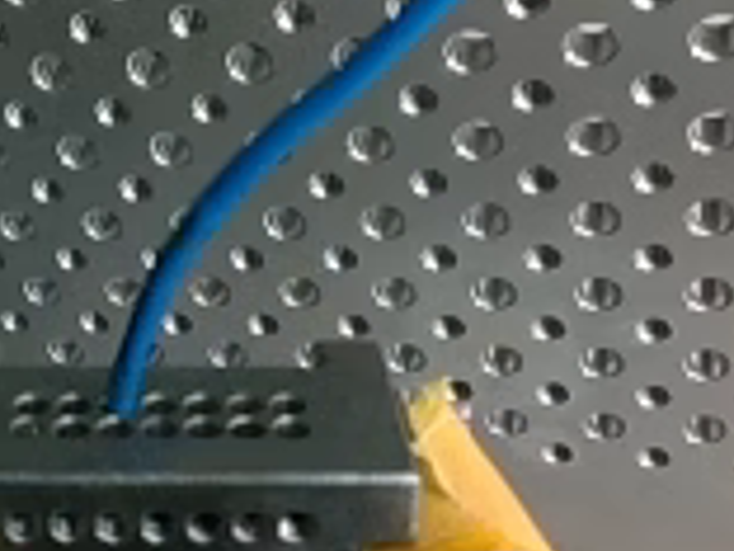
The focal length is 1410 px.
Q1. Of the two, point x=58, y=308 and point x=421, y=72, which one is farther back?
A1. Point x=58, y=308 lies farther out.

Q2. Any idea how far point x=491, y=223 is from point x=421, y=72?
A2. About 41 mm apart.

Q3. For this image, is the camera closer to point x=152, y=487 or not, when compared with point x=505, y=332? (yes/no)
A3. Yes.

